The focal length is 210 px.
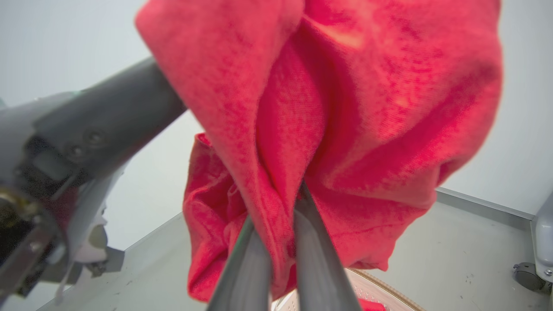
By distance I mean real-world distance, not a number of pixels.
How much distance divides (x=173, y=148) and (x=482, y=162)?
92.8cm

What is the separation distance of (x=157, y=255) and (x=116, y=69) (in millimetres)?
574

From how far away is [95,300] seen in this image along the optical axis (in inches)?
22.37

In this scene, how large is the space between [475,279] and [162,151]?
3.065ft

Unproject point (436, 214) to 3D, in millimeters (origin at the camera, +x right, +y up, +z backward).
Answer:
(531, -202, -692)

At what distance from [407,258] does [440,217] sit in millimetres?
214

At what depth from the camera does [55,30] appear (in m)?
0.413

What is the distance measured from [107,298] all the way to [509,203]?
1.187 meters

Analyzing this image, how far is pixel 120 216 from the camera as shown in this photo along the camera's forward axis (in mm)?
625

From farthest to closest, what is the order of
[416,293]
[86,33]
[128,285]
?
1. [128,285]
2. [416,293]
3. [86,33]

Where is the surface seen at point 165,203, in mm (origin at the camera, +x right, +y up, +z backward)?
(-381, -170, -720)

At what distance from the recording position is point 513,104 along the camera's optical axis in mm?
488

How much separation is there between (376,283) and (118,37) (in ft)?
2.611

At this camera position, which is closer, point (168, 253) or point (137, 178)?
point (137, 178)

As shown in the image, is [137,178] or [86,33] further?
[137,178]

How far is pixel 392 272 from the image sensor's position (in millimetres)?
555

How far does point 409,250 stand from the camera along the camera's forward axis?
1.974ft

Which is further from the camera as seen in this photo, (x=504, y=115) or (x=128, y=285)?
(x=128, y=285)

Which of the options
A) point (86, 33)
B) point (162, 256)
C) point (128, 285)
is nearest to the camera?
point (86, 33)

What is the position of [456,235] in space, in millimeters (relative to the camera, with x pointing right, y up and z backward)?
(540, -247, -619)

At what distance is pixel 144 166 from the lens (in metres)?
0.633

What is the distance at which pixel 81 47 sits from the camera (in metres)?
0.451

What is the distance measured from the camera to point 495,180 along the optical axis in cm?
58.2
